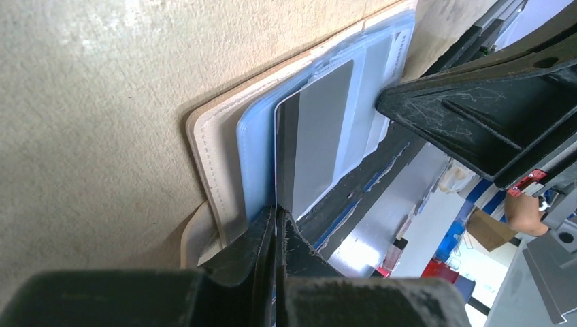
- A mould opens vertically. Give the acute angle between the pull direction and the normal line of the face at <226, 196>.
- 1°.
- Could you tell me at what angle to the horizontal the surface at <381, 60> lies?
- 2°.
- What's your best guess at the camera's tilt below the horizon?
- 30°.
